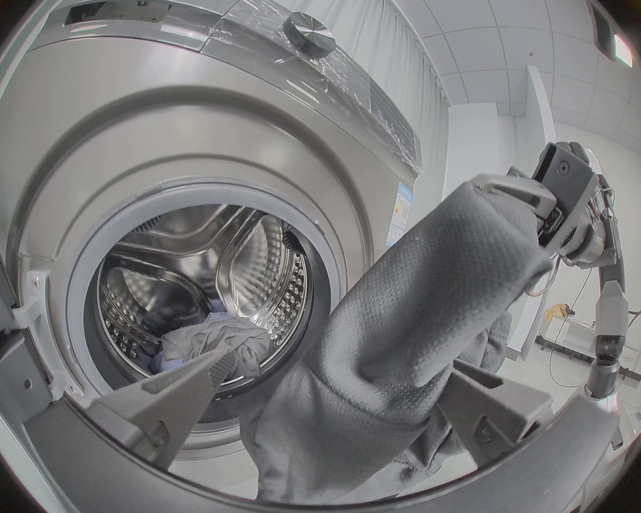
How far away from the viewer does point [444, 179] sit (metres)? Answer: 2.076 metres
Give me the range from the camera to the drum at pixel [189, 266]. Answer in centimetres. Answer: 36.6 centimetres
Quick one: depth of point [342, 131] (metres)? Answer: 0.185 metres
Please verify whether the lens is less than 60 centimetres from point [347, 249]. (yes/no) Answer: Yes
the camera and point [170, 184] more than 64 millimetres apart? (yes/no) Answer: Yes
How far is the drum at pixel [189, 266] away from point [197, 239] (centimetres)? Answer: 6.6 centimetres
